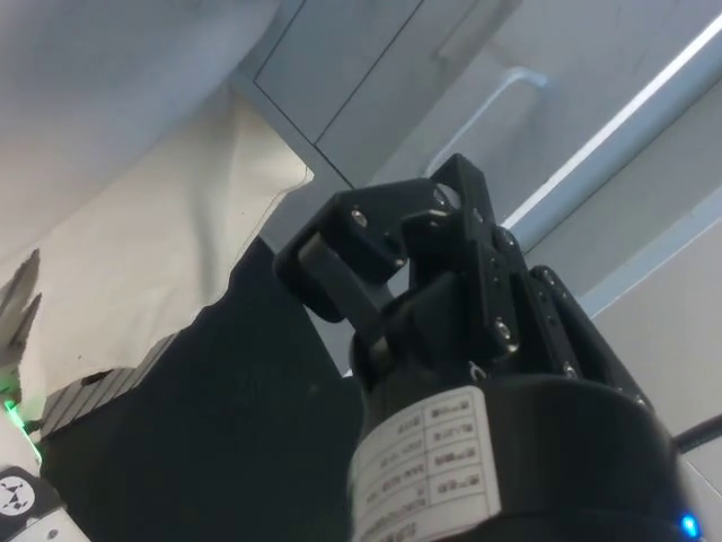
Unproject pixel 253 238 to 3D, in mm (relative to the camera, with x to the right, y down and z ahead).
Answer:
(-159, -65, 996)

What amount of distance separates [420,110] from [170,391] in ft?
2.803

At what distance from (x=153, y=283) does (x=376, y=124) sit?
421 millimetres

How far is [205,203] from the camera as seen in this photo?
74.4cm

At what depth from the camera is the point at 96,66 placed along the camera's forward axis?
1.470ft

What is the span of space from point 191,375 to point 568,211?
0.860 meters

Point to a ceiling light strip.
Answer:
[632, 124]

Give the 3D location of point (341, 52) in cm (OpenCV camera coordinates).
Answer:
(-1.7, -17.7, 53.0)

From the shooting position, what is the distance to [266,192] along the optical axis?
87.0 cm

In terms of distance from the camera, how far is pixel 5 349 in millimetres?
658

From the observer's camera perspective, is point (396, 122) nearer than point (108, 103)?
No

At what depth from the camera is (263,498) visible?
1214 millimetres

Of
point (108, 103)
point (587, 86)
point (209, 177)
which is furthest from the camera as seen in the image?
point (209, 177)

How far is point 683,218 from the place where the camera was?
44.4cm

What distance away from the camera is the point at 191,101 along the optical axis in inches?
20.51

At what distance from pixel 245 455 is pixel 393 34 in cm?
90.1

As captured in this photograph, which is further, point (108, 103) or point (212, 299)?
point (212, 299)

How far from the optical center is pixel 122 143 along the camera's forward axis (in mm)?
513
